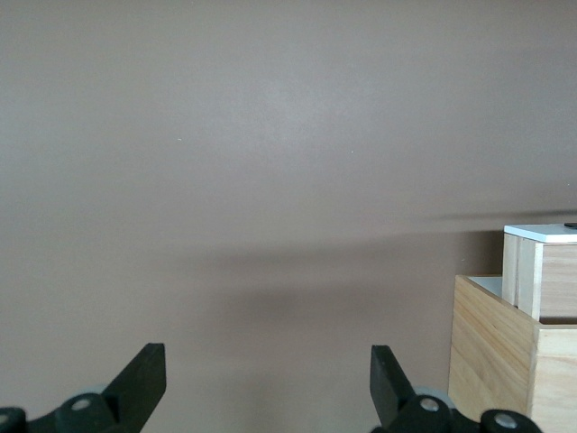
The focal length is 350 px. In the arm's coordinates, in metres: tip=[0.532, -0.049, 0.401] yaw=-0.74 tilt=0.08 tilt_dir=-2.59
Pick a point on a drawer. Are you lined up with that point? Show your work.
Drawer: pixel (540, 284)
Spot straight below the gripper: (290, 217)
Error right in the picture ≈ 0.296 m
Error up in the picture ≈ -0.057 m
Picture right, in the arm's axes = (cos(yaw), sin(yaw)) = (cos(-0.74), sin(-0.74)) = (0.738, -0.674)
Picture up, in the arm's axes = (-sin(yaw), cos(yaw)) = (0.674, 0.738)
Move = error right × picture right + error up × picture up = 0.296 × (0.738, -0.674) + (-0.057) × (0.674, 0.738) = (0.180, -0.242) m
Goal = tip + move = (0.532, -0.049) + (0.180, -0.242) = (0.712, -0.291) m
Length of the move = √(0.180² + (-0.242)²) = 0.302 m
Lined up (within 0.02 m)? 0.302 ≥ 0.02, so no
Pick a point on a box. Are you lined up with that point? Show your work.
Box: pixel (491, 361)
Spot straight below the gripper: (290, 217)
Error right in the picture ≈ 0.274 m
Error up in the picture ≈ -0.183 m
Picture right, in the arm's axes = (cos(yaw), sin(yaw)) = (cos(-0.74), sin(-0.74)) = (0.738, -0.674)
Picture up, in the arm's axes = (-sin(yaw), cos(yaw)) = (0.674, 0.738)
Move = error right × picture right + error up × picture up = 0.274 × (0.738, -0.674) + (-0.183) × (0.674, 0.738) = (0.079, -0.320) m
Goal = tip + move = (0.532, -0.049) + (0.079, -0.320) = (0.611, -0.369) m
Length of the move = √(0.079² + (-0.320)²) = 0.330 m
Lined up (within 0.02 m)? 0.330 ≥ 0.02, so no
